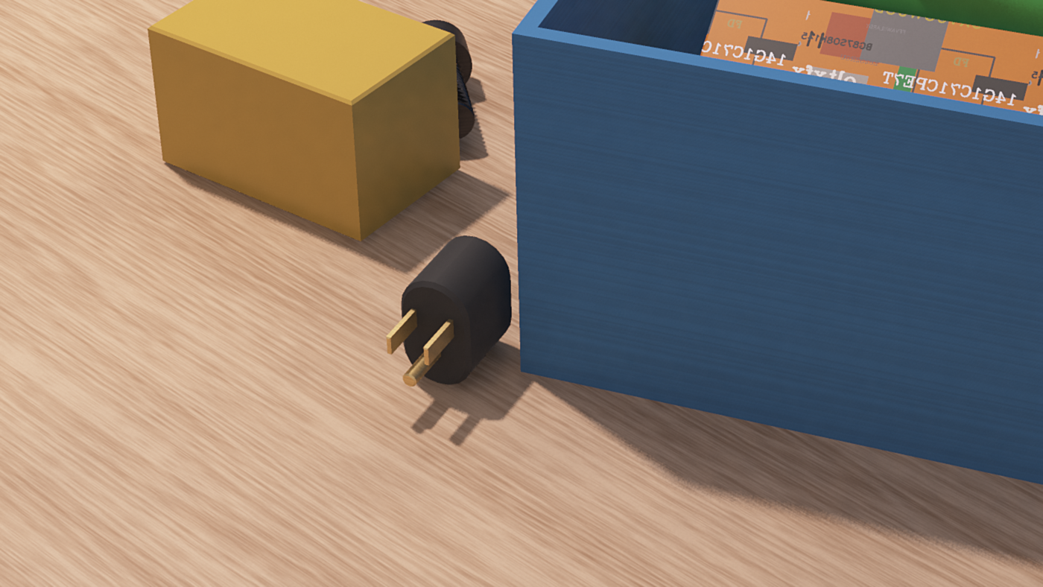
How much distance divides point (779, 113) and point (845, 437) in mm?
110

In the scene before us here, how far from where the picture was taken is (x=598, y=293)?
0.800m

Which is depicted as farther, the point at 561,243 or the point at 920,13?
the point at 920,13

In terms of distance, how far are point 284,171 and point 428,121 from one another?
5.1 cm

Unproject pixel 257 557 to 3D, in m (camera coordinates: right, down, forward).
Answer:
(-0.075, 0.075, 0.760)

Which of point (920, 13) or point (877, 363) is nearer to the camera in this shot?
point (877, 363)

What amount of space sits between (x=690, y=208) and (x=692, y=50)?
163 millimetres

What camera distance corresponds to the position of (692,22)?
915 millimetres

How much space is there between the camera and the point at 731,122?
74.9 cm

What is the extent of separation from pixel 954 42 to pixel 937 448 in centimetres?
12.4

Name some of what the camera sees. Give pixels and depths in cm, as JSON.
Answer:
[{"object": "block", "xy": [308, 105], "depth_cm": 87.0}]

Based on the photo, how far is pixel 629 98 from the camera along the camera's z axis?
75.7 cm

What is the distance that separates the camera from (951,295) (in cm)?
75.4

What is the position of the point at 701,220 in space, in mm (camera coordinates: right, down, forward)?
(52, -21, 771)

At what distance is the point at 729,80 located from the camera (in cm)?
74.1

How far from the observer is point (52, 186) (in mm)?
921

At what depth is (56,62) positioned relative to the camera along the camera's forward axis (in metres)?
0.990
